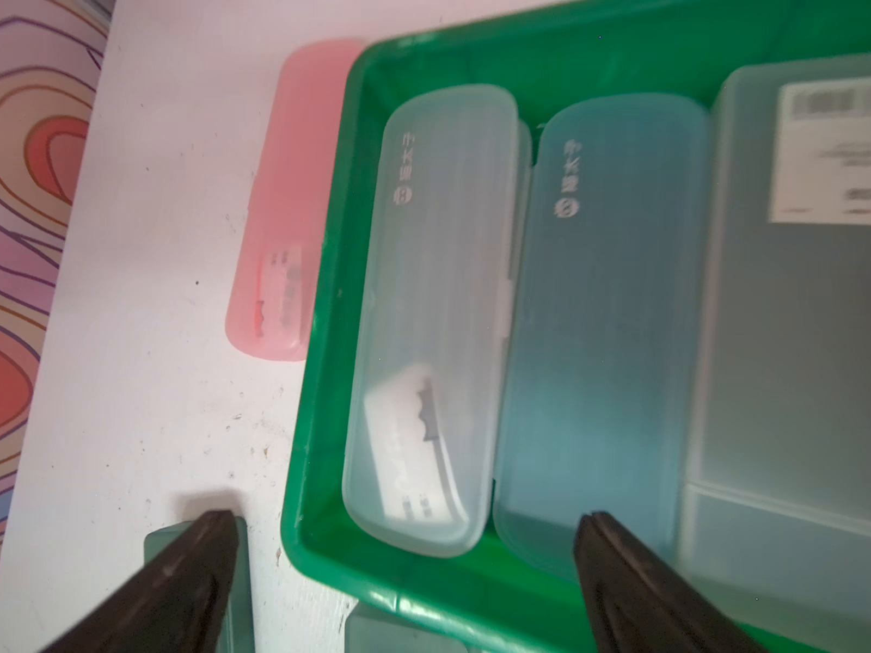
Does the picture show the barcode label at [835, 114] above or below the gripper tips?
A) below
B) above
B
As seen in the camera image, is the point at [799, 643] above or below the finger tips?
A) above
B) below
B
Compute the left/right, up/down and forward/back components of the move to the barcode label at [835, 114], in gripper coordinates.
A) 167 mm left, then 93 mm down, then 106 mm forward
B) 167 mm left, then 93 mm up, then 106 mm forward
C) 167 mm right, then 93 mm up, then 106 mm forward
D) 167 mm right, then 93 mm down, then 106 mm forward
C
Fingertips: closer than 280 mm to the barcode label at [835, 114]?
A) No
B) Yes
B
